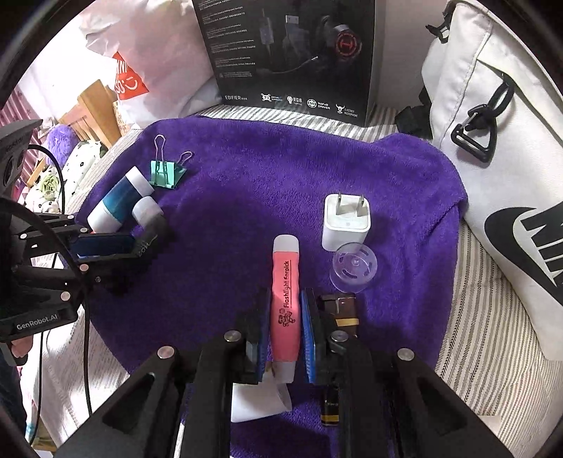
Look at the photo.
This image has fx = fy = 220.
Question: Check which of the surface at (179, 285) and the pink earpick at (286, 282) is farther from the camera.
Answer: The surface at (179, 285).

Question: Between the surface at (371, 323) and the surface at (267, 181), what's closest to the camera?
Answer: The surface at (371, 323).

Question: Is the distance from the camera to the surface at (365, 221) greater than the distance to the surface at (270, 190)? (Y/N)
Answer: N.

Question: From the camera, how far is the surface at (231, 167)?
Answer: Roughly 19.2 centimeters.

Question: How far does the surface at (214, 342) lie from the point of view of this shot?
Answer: Roughly 7.2 centimeters.

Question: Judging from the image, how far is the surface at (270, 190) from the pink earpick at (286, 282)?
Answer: Roughly 8.4 centimeters.

